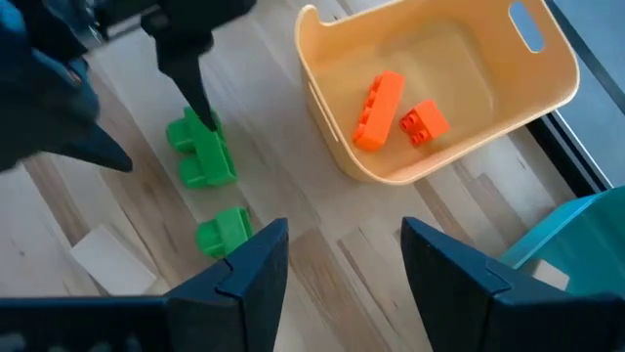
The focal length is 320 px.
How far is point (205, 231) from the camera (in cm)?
24.0
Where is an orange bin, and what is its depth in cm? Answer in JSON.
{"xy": [447, 42], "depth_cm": 32.6}
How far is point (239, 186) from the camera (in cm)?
27.3
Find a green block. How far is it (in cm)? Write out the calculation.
Location: (207, 167)
Opposite edges: (186, 107), (211, 186)
Size in the image = √((211 − 186)² + (186 − 107)²) = 83 px
True size ≈ 6.4 cm
Depth = focal length × true size / size in the image = 320 × 6.4 / 83 = 24.7 cm
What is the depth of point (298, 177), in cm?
28.2
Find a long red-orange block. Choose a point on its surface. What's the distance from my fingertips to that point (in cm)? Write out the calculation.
Where the fingertips would meet: at (348, 231), depth ≈ 10.9 cm
Long red-orange block: at (385, 89), depth ≈ 27.6 cm
Ahead = object depth − fingertip depth = 27.6 − 10.9 = 16.7 cm
Right of the fingertips ≈ 4.8 cm
Down from the fingertips ≈ -9.5 cm
Total distance = √(ahead² + right² + down²) = √(16.7² + 4.8² + (-9.5)²) = 19.8 cm
